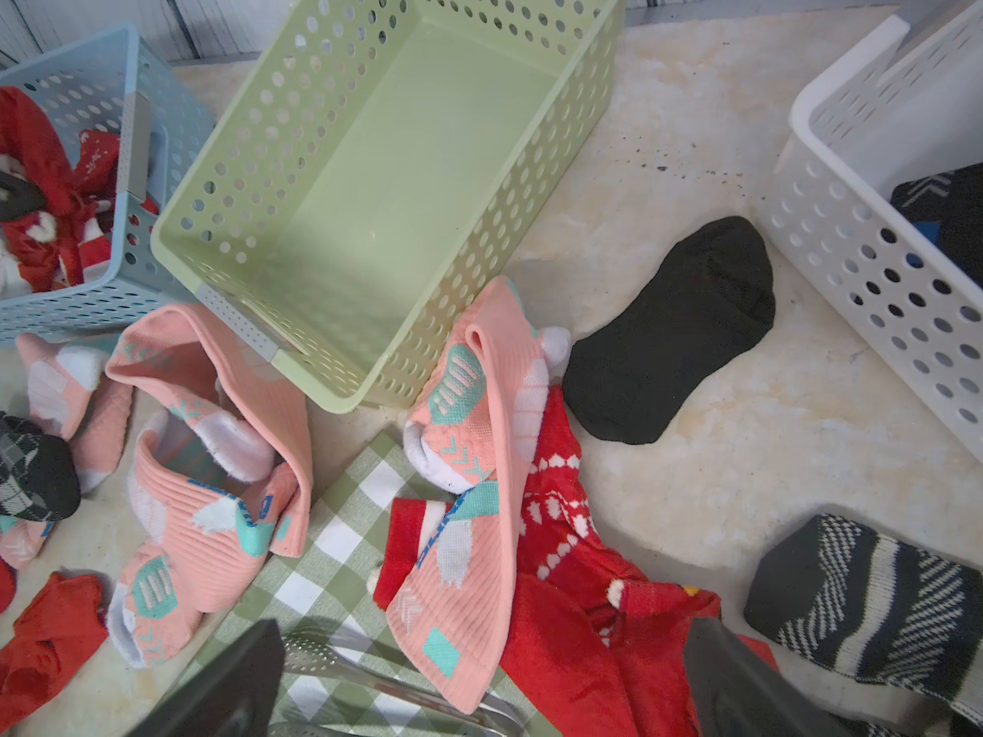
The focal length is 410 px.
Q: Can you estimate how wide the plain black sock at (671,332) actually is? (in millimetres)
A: 65
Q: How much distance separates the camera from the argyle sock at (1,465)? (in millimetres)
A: 362
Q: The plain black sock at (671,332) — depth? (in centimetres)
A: 26.1
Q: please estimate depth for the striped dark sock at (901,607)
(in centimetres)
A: 21.3
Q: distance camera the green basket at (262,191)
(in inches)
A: 12.5
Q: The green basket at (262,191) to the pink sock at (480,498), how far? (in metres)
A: 0.271
